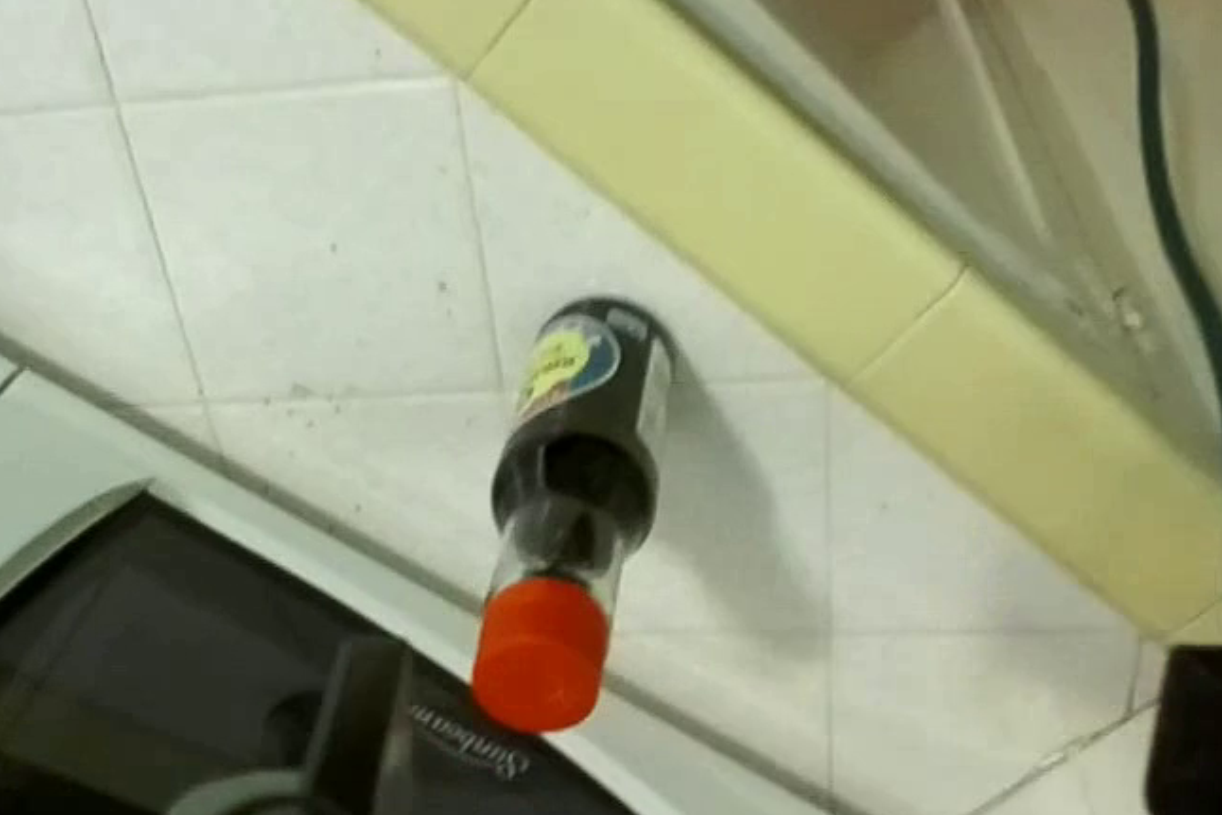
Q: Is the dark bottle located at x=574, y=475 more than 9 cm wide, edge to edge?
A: no
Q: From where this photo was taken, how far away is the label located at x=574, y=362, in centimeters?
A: 41.8 cm
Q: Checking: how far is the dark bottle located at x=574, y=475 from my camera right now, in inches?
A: 14.9 in
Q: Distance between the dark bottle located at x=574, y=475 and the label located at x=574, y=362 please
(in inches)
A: 2.1 in
